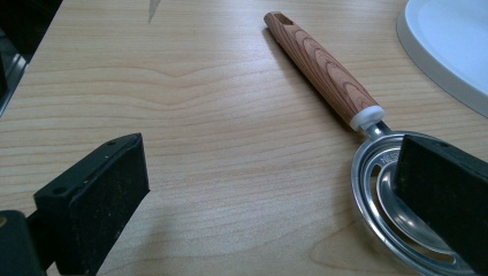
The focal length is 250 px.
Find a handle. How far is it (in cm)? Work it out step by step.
Location: (341, 89)
Opposite edges: (309, 79), (332, 59)
Size in the image = sqrt((332 - 309)^2 + (79 - 59)^2) = 30 px
Real size: about 1.8 cm
Distance from the camera = focal length * real size / size in the image = 250 * 1.8 / 30 = 15.0 cm
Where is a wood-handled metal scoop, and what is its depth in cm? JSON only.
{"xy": [422, 250], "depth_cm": 10.4}
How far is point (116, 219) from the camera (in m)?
0.069
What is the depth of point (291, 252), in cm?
10.4
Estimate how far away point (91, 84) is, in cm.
15.1
